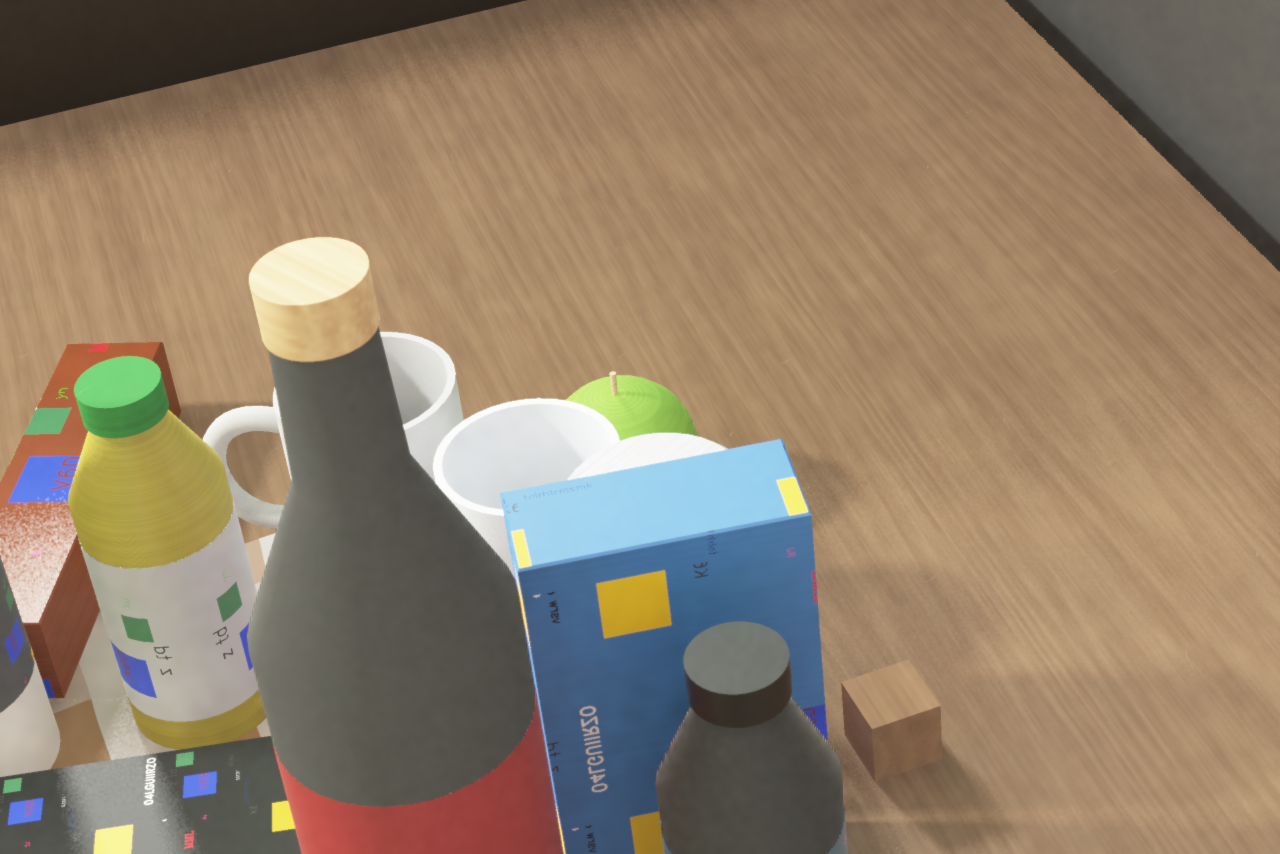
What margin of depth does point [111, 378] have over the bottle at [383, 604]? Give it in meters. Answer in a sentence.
The range offset of point [111, 378] beyond the bottle at [383, 604] is 0.204m.
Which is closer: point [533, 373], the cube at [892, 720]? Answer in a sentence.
Measured from the camera, the closer of point [533, 373] and the cube at [892, 720] is the cube at [892, 720].
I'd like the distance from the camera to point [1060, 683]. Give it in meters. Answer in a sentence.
The z-distance from the camera to point [1060, 683] is 0.895m.
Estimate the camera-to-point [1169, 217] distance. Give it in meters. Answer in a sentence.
From the viewpoint of this photo, point [1169, 217] is 1.129m away.
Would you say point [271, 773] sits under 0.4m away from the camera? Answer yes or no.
no
